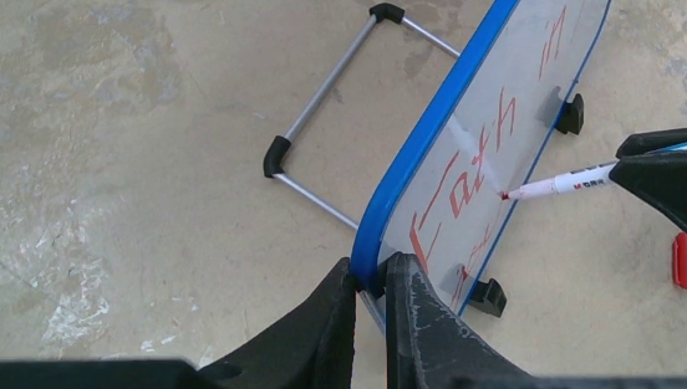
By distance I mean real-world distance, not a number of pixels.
- Measure the point at (92,198) to the point at (647,316), straight line. Tell me briefly.
- Just about 14.2 inches.
- what's the real distance the point at (303,35) to the point at (106,274)
Tell me briefly.
- My estimate is 7.5 inches.
- the point at (199,35) further than 30 inches from cam
Return a boolean.
- false
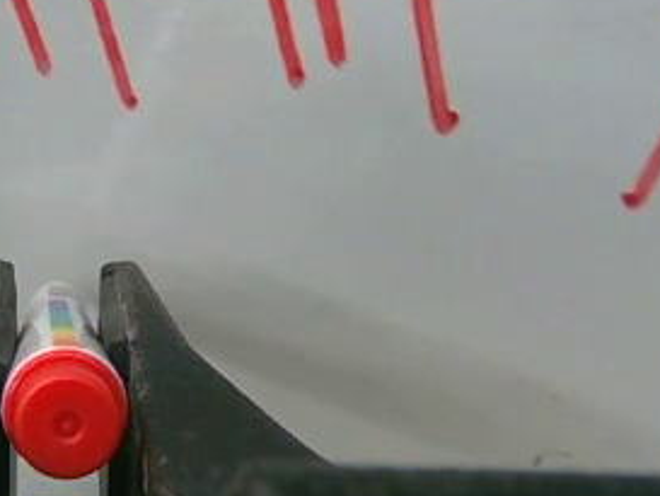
- Measure the point at (97,194) to the point at (511,218), straight line. Tell me briefly.
- Just about 3.1 inches.
- what's the real distance the point at (656,332) to the point at (562,318)
Tell me briefly.
- My estimate is 0.7 inches.
- the point at (562,318) further than 10 inches from cam
Return a boolean.
- false
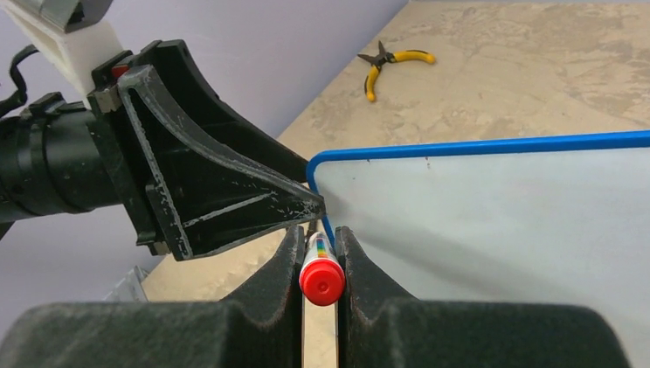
- Measure the point at (597,216) to the point at (48,53), straight line. Tell me briefly.
- Just about 9.8 inches.
- what's the real distance the point at (319,247) to the point at (359,231)
Tell me briefly.
- My estimate is 5.3 inches.
- the point at (304,144) further than 10 inches from cam
Return a boolean.
- true
